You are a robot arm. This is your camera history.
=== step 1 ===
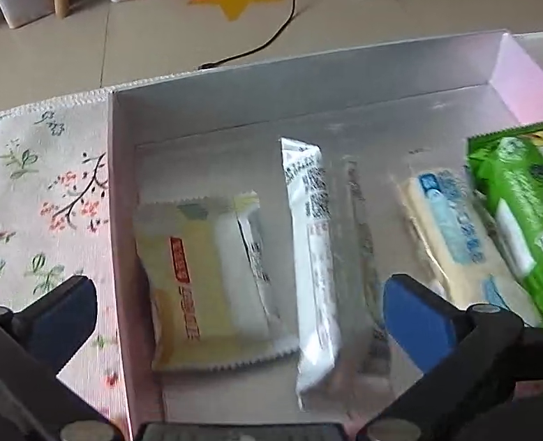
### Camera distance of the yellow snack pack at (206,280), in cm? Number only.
22.7

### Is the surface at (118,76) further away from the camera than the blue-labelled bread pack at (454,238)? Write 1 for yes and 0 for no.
1

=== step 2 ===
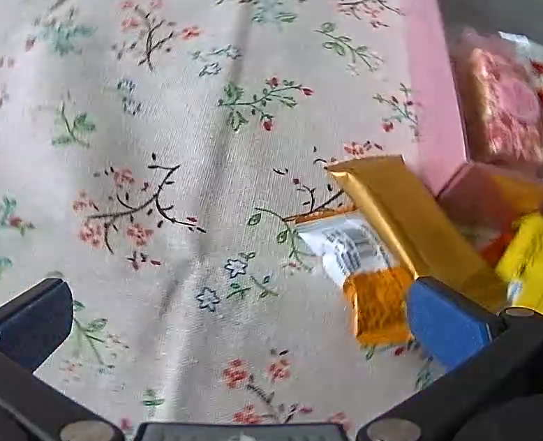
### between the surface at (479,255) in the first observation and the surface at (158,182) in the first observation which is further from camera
surface at (158,182) in the first observation

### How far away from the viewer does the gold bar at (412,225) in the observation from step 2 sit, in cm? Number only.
20.9

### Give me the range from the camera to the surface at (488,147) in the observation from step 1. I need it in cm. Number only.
24.5

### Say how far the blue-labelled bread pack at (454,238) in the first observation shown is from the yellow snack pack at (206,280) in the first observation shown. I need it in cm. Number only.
11.4

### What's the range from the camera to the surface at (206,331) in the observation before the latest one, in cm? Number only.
21.3

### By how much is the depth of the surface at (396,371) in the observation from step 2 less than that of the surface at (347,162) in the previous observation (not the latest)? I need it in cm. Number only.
5.1

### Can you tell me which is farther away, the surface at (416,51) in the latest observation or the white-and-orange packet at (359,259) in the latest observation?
surface at (416,51) in the latest observation

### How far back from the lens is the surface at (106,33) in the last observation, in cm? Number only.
26.2

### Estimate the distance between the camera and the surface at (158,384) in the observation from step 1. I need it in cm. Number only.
20.3

